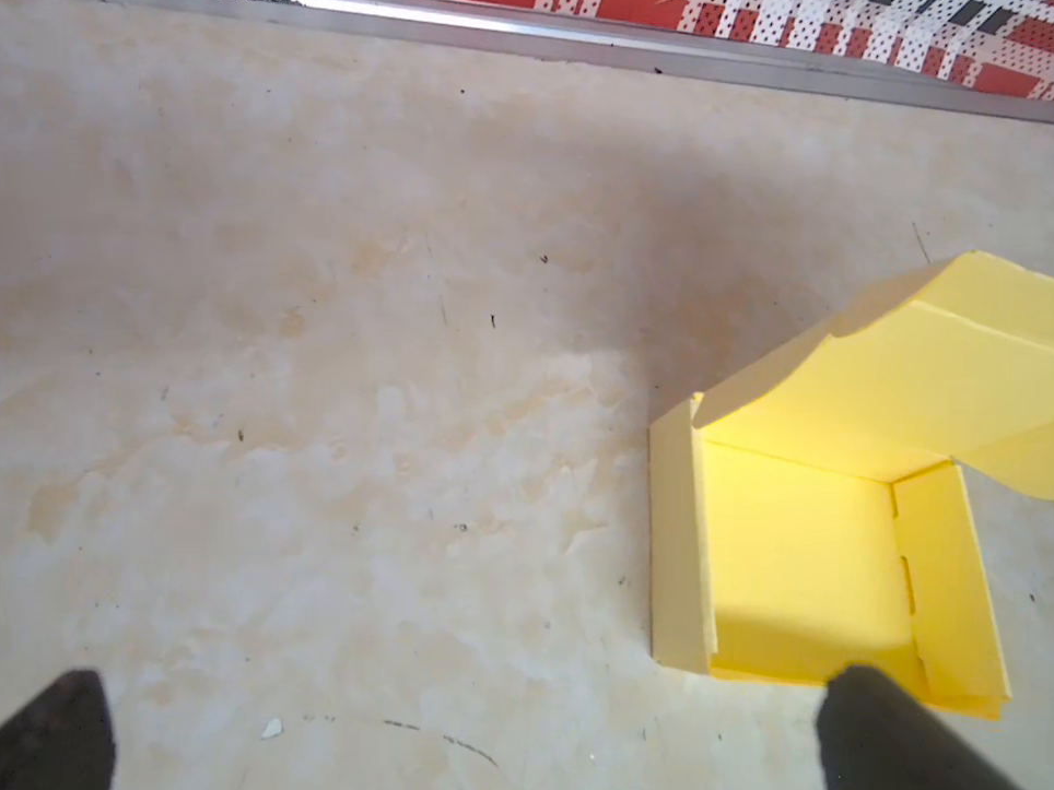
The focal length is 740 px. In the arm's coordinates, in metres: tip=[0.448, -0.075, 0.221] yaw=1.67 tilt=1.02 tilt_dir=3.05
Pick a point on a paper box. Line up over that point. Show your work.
Paper box: pixel (815, 540)
Spot straight below the gripper: (288, 743)
Offset right in the image ≈ 0.251 m
Offset up in the image ≈ 0.081 m
Image right, in the arm's axes = (cos(yaw), sin(yaw)) = (cos(1.67), sin(1.67)) = (-0.099, 0.995)
Image up, in the arm's axes = (-sin(yaw), cos(yaw)) = (-0.995, -0.099)
Move = offset right × image right + offset up × image up = 0.251 × (-0.099, 0.995) + 0.081 × (-0.995, -0.099) = (-0.105, 0.242) m
Target = tip + move = (0.448, -0.075) + (-0.105, 0.242) = (0.343, 0.167) m
Distance to move = √((-0.105)² + 0.242²) = 0.264 m
Lined up before the move (within 0.02 m)? 0.264 ≥ 0.02, so no
